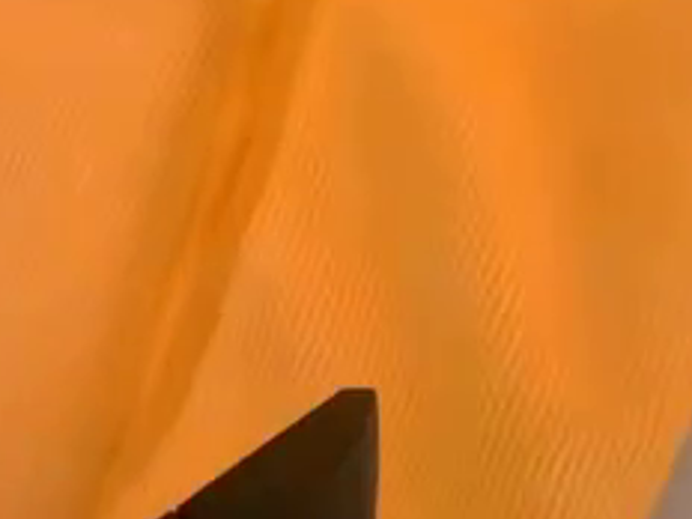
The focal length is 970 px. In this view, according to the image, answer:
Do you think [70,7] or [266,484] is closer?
[266,484]

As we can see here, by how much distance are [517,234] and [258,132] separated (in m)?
0.050

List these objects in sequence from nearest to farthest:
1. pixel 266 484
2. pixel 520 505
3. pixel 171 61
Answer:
pixel 266 484 < pixel 520 505 < pixel 171 61

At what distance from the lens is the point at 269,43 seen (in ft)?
0.583

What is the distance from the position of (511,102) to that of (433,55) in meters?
0.016

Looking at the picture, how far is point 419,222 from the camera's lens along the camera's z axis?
0.163m

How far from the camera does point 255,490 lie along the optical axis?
79 millimetres

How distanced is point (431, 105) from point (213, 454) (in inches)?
2.80

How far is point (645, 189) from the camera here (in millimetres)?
157

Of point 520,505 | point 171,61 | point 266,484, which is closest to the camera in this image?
point 266,484

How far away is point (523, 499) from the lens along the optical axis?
155 millimetres

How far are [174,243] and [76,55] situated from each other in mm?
39

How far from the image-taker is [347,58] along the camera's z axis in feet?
0.551

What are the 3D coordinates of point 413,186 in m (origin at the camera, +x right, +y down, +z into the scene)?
(0.012, -0.012, 0.164)

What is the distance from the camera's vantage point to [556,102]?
0.162 metres

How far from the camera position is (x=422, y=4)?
16.7cm

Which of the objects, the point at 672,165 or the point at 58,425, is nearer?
the point at 672,165

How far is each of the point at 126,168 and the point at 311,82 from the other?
3.9 cm

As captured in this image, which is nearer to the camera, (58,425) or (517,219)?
(517,219)

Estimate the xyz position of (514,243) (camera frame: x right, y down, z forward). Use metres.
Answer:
(0.028, -0.003, 0.159)

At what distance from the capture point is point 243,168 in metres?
0.176

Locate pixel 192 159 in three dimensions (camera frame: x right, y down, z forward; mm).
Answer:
(-27, -18, 182)
